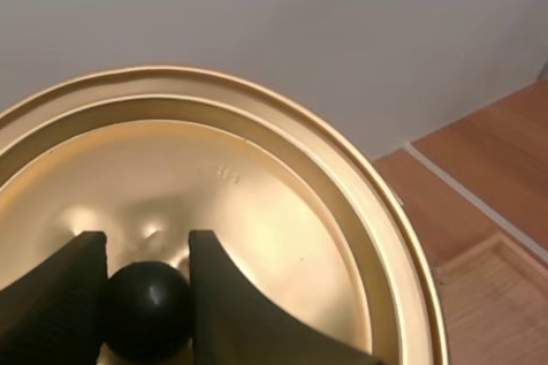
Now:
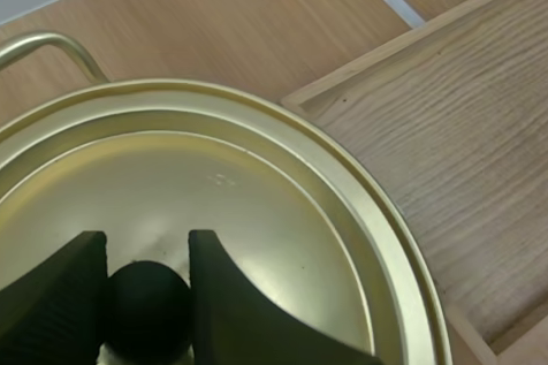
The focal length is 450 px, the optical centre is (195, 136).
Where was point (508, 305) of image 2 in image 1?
out of view
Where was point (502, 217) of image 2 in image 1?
out of view
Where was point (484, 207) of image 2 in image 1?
out of view
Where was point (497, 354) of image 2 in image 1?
out of view
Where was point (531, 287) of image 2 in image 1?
out of view
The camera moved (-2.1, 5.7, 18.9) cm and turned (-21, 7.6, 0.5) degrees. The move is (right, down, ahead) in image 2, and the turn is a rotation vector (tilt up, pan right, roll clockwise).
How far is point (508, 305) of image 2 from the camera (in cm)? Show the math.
Match in image 1: out of view, so can't triangulate
Depth by eye ≈ 21.8 cm
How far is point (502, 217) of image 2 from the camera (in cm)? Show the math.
Match in image 1: out of view, so can't triangulate
Depth by eye ≈ 23.7 cm
